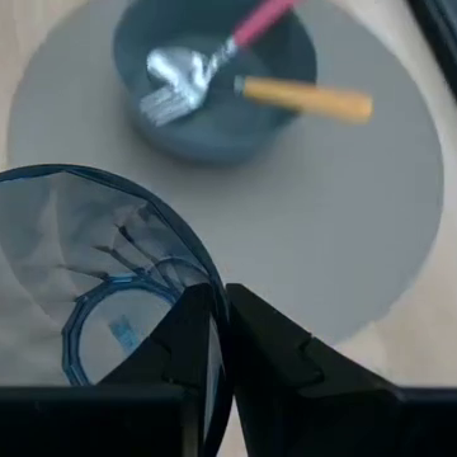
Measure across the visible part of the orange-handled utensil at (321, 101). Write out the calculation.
Real span: about 10.0 cm
Edges: (242, 87), (372, 110)
Span in pixels = sqrt((372 - 242)^2 + (110 - 87)^2) = 132 px
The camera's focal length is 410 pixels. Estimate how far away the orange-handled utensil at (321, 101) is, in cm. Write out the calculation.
Distance = focal length * real span / span in pixels = 410 * 10.0 / 132 = 31.1 cm
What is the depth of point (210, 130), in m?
0.340
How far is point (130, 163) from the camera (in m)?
0.338
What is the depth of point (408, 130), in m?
0.371
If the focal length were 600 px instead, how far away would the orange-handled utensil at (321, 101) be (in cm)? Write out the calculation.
Distance = focal length * real span / span in pixels = 600 * 10.0 / 132 = 45.5 cm
